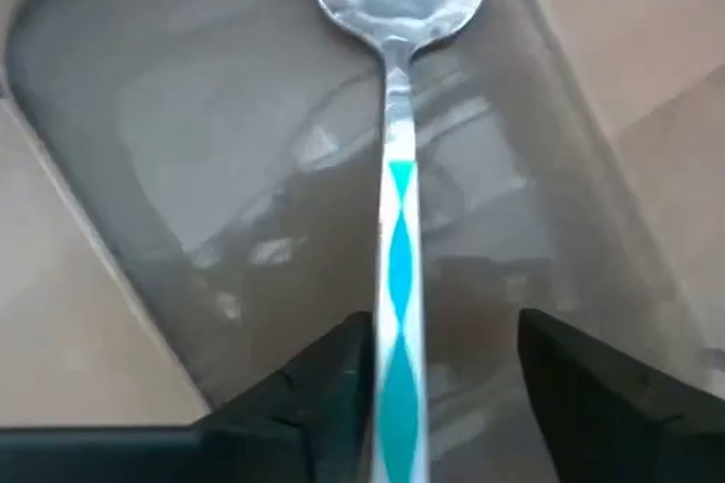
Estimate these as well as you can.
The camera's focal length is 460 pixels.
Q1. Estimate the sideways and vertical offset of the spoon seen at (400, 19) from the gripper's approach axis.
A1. left 0.010 m / up 0.068 m

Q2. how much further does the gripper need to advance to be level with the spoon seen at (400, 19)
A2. 0.020 m

